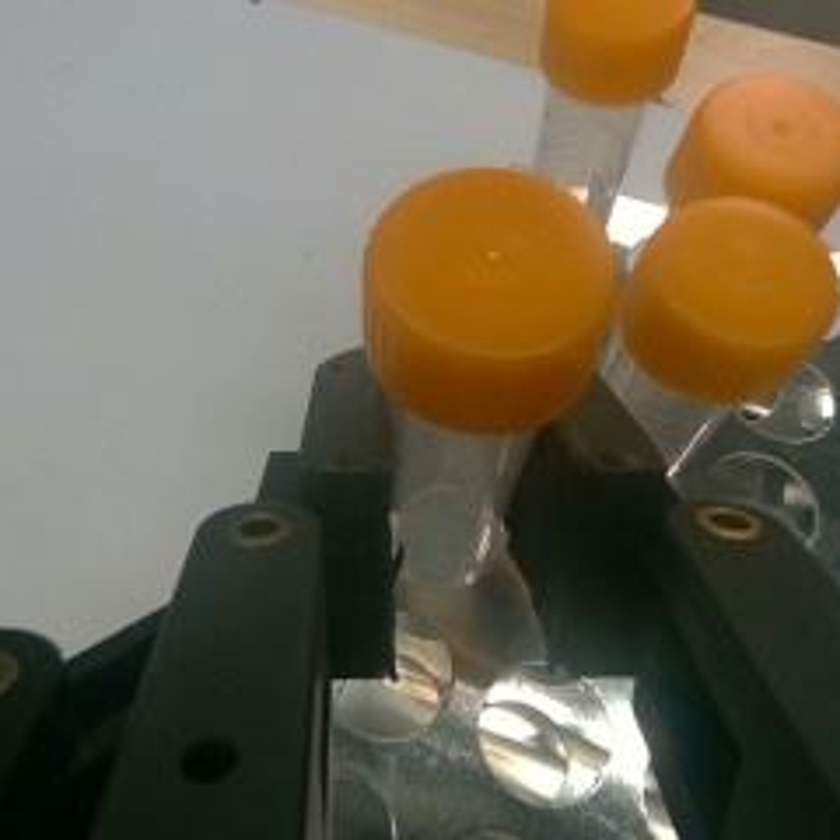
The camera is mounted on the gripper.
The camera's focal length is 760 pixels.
[request] What would you say the width of the ribbed orange screw cap at pixel 726,306 is (mm)? Tell me briefly.
[reply] Around 20 mm, I'd say.
[request] Calculate the distance from the ribbed orange screw cap at pixel 726,306 to the orange-capped tube at pixel 614,43. [mm] Tell me briefly.
[reply] Estimated: 48 mm.
